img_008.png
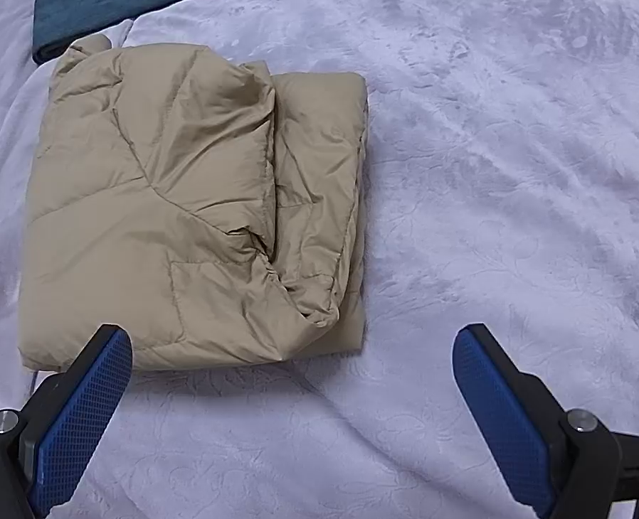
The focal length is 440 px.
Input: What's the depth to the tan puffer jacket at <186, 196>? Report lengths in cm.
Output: 27.8
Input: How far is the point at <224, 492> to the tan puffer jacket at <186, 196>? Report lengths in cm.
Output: 21.7
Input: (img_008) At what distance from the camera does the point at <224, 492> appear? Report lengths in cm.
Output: 28.6
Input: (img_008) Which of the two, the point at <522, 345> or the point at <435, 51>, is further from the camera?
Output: point at <435, 51>
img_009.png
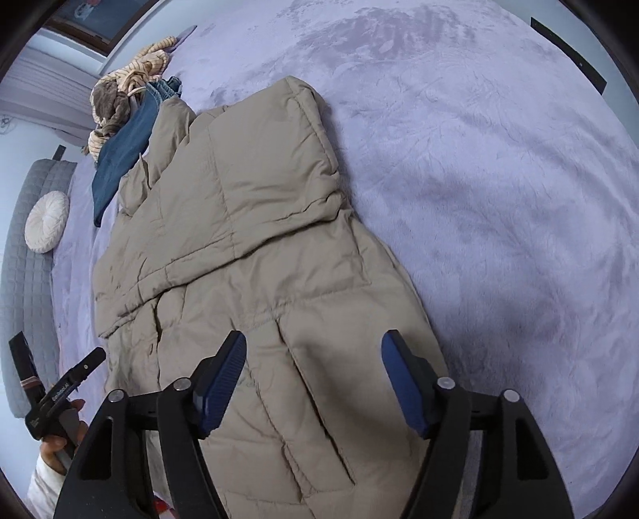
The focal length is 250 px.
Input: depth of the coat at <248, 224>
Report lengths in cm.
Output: 19.3
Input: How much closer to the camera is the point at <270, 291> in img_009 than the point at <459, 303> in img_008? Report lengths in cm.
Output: 15.2
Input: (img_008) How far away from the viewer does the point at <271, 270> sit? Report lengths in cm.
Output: 28.1
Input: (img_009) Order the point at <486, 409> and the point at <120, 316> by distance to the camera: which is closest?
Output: point at <486, 409>
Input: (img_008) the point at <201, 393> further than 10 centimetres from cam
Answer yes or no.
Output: Yes.
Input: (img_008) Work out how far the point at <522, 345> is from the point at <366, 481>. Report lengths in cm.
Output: 15.2
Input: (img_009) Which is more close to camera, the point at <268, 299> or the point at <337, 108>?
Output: point at <268, 299>
